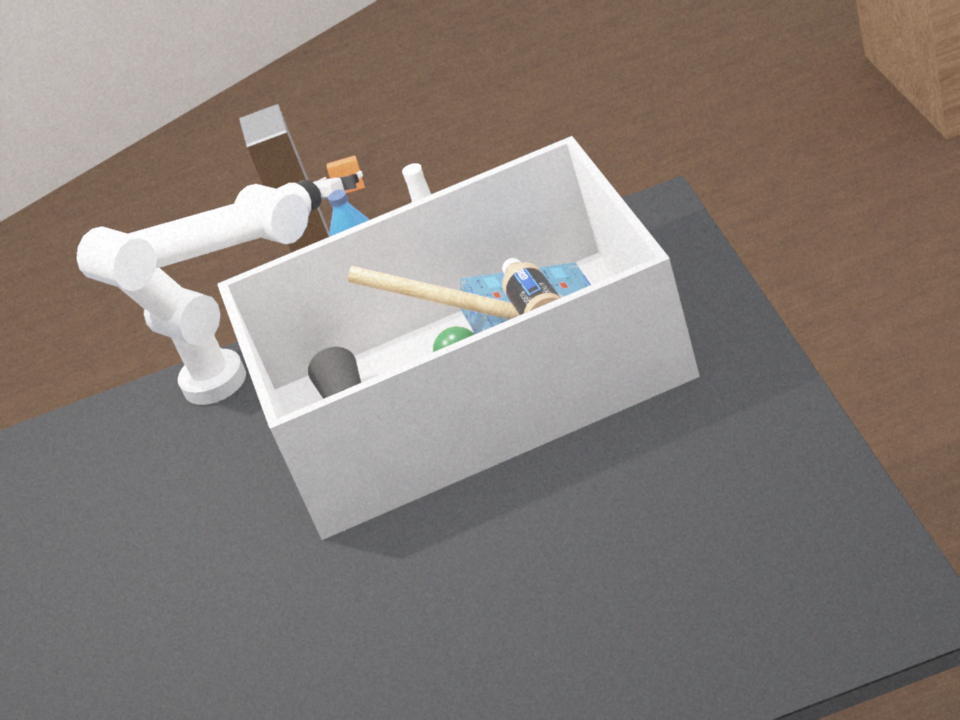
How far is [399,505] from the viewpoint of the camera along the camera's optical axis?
252.4 centimetres

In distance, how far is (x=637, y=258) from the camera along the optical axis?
258.0cm

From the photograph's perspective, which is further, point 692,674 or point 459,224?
point 459,224

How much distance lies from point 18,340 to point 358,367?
2.425m

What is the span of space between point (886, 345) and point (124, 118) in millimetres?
2785

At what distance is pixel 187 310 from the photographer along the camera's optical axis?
274.2cm

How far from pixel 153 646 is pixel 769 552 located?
2.831 ft

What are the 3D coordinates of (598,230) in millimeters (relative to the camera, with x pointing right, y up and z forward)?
(189, 207, 2790)

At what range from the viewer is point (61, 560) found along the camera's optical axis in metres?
2.641

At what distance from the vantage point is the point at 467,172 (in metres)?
4.996

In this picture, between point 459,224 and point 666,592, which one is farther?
point 459,224

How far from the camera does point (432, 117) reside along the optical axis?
5.296m

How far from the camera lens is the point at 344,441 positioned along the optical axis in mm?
2433

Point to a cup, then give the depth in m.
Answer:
(333, 371), 2.692 m

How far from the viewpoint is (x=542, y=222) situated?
2806mm

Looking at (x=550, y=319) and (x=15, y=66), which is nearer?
(x=550, y=319)

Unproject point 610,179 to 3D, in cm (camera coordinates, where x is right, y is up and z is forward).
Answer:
(35.6, 49.2, 476.6)

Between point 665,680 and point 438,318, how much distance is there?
890 millimetres
